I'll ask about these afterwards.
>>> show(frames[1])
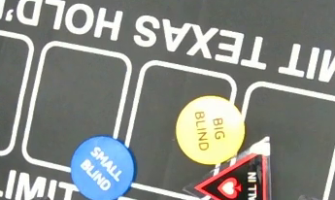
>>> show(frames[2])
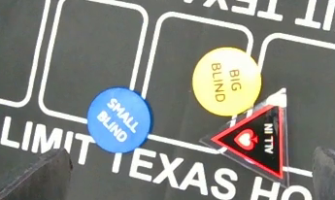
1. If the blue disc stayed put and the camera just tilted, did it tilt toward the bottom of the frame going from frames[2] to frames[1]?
no
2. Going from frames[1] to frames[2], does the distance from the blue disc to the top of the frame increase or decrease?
decrease
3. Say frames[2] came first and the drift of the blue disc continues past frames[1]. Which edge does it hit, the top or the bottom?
the bottom
